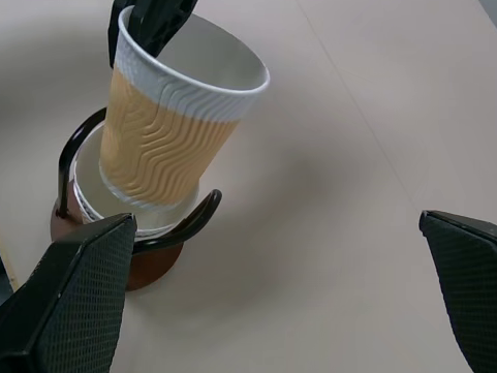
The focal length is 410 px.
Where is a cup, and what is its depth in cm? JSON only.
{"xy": [177, 104], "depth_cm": 17.9}
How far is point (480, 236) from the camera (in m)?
0.079
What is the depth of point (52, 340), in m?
0.060
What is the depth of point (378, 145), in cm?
49.7
